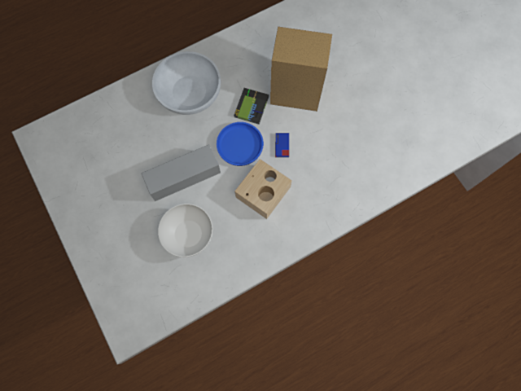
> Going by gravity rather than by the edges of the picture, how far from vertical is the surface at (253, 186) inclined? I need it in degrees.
89
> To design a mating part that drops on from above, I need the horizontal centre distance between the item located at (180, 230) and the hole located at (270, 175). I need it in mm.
198
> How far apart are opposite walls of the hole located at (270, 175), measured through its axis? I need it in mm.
25
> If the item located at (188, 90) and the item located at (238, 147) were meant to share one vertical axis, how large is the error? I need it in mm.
175
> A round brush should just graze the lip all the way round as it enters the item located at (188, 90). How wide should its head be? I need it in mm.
138
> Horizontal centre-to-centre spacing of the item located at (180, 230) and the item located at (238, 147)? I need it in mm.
217
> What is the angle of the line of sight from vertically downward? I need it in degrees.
17
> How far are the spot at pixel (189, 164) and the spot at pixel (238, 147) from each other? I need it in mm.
121
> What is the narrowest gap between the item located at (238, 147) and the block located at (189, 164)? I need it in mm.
12
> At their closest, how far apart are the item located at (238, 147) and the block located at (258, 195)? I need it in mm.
12
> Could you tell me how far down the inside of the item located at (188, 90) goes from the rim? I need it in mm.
41
